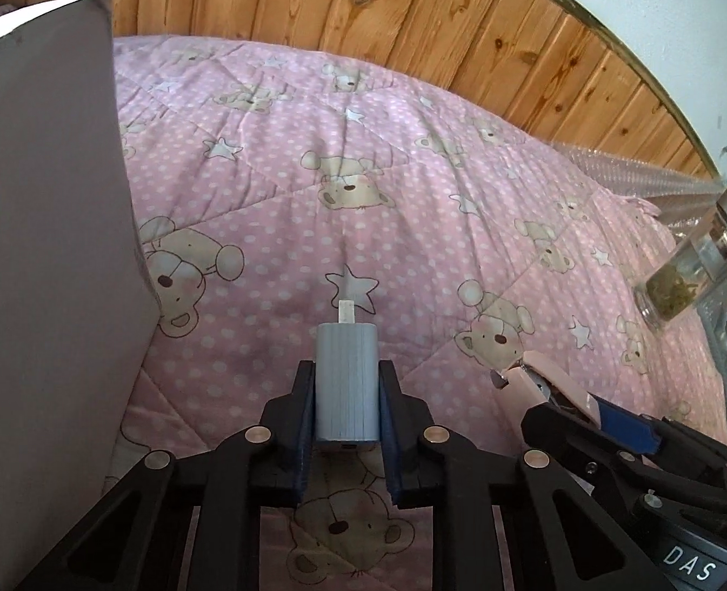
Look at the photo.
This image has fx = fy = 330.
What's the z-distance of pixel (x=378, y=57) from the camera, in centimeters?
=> 34.7cm.
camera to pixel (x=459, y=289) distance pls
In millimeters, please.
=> It's about 187mm away.
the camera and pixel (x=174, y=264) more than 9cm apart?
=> yes
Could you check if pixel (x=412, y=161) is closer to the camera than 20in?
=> yes
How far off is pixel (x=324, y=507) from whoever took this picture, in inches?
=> Approximately 4.1in.
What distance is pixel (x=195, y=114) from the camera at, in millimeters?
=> I'd say 202mm.
